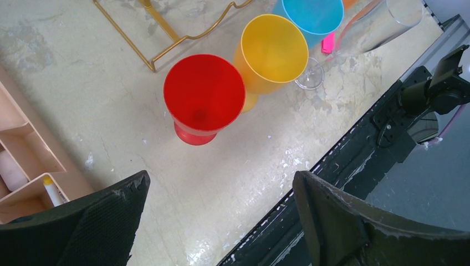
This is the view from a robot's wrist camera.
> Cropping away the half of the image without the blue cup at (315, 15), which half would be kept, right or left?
right
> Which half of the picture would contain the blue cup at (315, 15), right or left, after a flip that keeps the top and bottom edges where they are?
left
